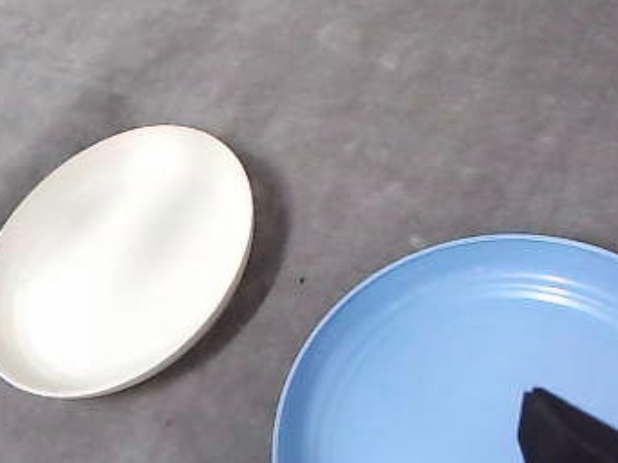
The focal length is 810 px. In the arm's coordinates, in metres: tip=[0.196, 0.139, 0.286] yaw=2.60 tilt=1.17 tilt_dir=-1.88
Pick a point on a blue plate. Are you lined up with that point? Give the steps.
Blue plate: at (441, 424)
Going straight down, the gripper lands: below the image
Gap right in the image ~ -0.013 m
Gap up in the image ~ 0.124 m
Image right, in the arm's axes = (cos(yaw), sin(yaw)) = (cos(2.60), sin(2.60)) = (-0.857, 0.516)
Image up, in the arm's axes = (-sin(yaw), cos(yaw)) = (-0.516, -0.857)
Move = gap right * image right + gap up * image up = -0.013 * (-0.857, 0.516) + 0.124 * (-0.516, -0.857) = (-0.053, -0.113) m
New position = tip + move = (0.196, 0.139) + (-0.053, -0.113) = (0.143, 0.026) m
Distance to move = sqrt((-0.053)**2 + (-0.113)**2) = 0.125 m
Lined up (within 0.02 m)? 0.125 >= 0.02, so no
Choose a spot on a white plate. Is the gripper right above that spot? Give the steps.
White plate: at (118, 257)
Going straight down, the gripper lands: below the image
Gap right in the image ~ -0.194 m
Gap up in the image ~ 0.276 m
Image right, in the arm's axes = (cos(yaw), sin(yaw)) = (cos(2.60), sin(2.60)) = (-0.857, 0.516)
Image up, in the arm's axes = (-sin(yaw), cos(yaw)) = (-0.516, -0.857)
Move = gap right * image right + gap up * image up = -0.194 * (-0.857, 0.516) + 0.276 * (-0.516, -0.857) = (0.024, -0.337) m
New position = tip + move = (0.196, 0.139) + (0.024, -0.337) = (0.220, -0.198) m
Distance to move = sqrt(0.024**2 + (-0.337)**2) = 0.338 m
Lined up (within 0.02 m)? 0.338 >= 0.02, so no
